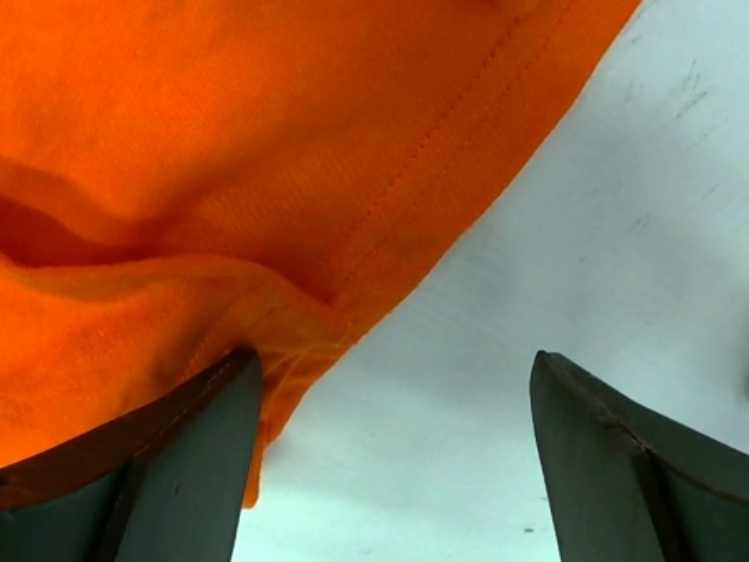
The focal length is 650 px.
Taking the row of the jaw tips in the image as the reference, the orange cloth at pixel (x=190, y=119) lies above it.
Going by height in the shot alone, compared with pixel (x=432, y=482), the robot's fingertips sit higher.
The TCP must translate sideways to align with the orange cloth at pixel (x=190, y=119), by 3.7cm to the left.
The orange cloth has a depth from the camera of 11.9cm.
